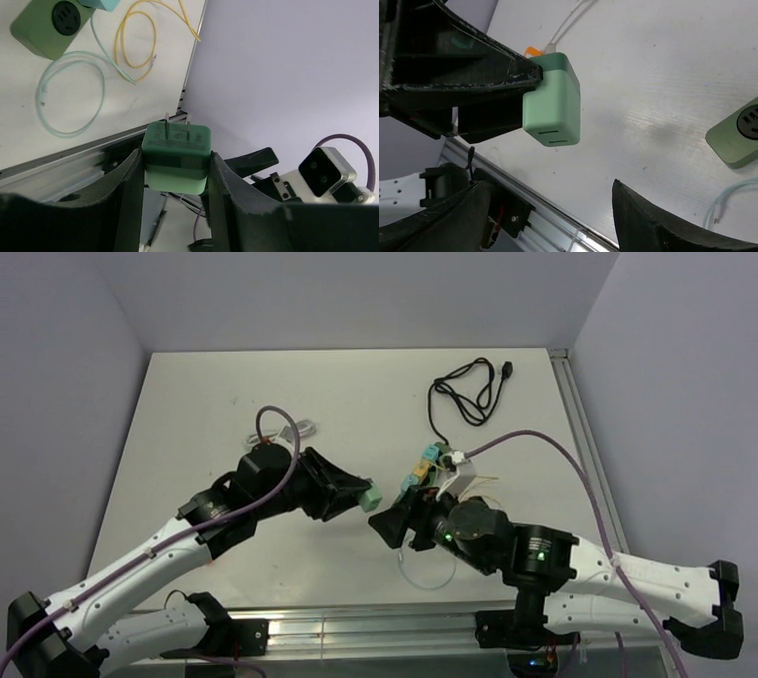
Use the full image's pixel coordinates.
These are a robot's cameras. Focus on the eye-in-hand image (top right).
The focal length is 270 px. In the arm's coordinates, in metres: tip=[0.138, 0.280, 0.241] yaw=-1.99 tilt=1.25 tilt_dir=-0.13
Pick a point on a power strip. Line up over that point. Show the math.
Power strip: pixel (742, 135)
Going straight down, the gripper lands at: (684, 209)
Offset right in the image: about 0.074 m
Offset up in the image: about 0.068 m
Image right, in the arm's axes = (cos(yaw), sin(yaw)) = (cos(-1.99), sin(-1.99)) = (-0.407, -0.913)
Image up, in the arm's axes = (-sin(yaw), cos(yaw)) = (0.913, -0.407)
Move = offset right * image right + offset up * image up = 0.074 * (-0.407, -0.913) + 0.068 * (0.913, -0.407) = (0.032, -0.095) m
New position = tip + move = (0.138, 0.280) + (0.032, -0.095) = (0.170, 0.185) m
Length of the move = sqrt(0.032^2 + (-0.095)^2) = 0.100 m
Lined up before moving (within 0.02 m)? 0.100 >= 0.02, so no
